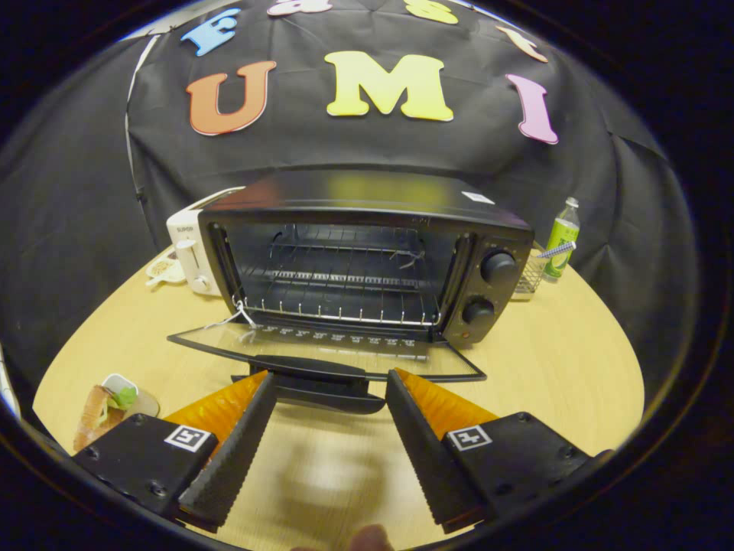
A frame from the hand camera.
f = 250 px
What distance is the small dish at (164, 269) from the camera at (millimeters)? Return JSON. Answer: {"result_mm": 405}
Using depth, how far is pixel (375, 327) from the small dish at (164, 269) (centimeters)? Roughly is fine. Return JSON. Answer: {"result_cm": 47}
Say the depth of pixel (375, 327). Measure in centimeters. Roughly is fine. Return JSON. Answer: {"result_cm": 31}
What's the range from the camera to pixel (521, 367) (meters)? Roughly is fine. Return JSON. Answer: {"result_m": 0.26}
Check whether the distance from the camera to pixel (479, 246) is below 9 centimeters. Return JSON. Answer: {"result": false}
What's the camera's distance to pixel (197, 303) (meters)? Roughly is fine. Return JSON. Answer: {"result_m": 0.35}
